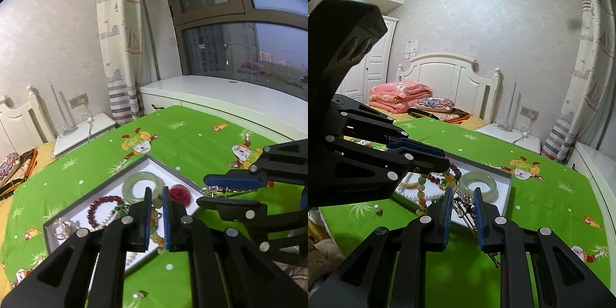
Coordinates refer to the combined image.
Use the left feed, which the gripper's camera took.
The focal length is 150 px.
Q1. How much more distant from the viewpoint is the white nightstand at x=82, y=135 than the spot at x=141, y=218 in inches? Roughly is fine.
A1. The white nightstand at x=82, y=135 is more remote from the camera than the spot at x=141, y=218 by 35 inches.

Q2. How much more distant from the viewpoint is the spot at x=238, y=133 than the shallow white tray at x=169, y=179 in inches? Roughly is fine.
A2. The spot at x=238, y=133 is more remote from the camera than the shallow white tray at x=169, y=179 by 3 inches.

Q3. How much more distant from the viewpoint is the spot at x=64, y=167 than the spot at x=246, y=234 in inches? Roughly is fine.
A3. The spot at x=64, y=167 is more remote from the camera than the spot at x=246, y=234 by 10 inches.

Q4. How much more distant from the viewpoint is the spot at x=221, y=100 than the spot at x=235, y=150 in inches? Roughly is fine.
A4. The spot at x=221, y=100 is more remote from the camera than the spot at x=235, y=150 by 4 inches.

